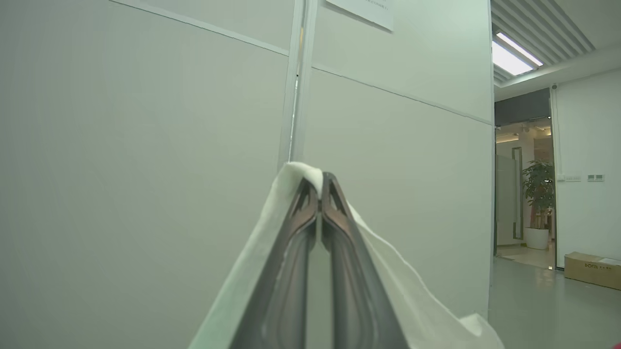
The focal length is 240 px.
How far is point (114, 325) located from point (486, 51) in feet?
4.777

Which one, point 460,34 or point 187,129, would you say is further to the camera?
point 460,34

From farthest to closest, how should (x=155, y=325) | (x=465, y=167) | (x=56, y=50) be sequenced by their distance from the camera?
(x=465, y=167) → (x=155, y=325) → (x=56, y=50)

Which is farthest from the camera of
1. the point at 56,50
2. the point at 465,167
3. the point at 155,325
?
the point at 465,167

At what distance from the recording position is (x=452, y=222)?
2.674 feet

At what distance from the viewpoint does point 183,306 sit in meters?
0.546

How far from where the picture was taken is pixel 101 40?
460 millimetres

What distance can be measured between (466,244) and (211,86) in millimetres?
954

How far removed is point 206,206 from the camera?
1.836ft

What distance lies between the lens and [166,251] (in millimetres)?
528

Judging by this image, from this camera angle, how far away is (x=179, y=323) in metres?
0.541

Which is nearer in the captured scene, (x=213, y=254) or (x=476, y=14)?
(x=213, y=254)

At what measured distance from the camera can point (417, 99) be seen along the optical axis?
2.603 feet

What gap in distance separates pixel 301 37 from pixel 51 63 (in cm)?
55.8

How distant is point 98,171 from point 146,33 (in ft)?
1.024

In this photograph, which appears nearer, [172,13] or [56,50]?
[56,50]

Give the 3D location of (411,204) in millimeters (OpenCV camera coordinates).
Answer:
(330, 122, 771)

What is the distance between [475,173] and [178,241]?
3.255 feet

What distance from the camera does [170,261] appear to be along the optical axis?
532 millimetres

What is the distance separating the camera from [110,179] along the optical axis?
47.2 centimetres

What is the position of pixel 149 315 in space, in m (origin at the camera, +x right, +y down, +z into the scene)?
(-0.364, 0.334, 0.513)

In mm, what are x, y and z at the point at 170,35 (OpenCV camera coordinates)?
(-318, -299, 519)

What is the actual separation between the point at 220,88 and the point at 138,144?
219 millimetres
